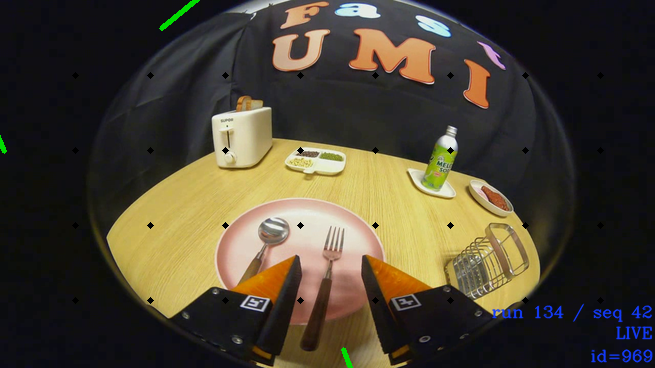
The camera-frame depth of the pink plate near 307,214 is 25.8 cm.
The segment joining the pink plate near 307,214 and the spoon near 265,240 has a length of 8.3 cm.
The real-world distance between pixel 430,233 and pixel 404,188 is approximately 16.3 cm.
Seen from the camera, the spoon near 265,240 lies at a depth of 19.7 cm.
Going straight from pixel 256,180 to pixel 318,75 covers 57.5 cm.
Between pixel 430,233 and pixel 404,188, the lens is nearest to pixel 430,233.
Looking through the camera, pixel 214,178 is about 34.0 cm away.
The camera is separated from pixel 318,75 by 54.1 cm.
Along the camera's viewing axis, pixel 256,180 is 35.1 cm out.
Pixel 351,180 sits 39.5 cm from the camera.
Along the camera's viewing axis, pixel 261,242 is 19.9 cm out.
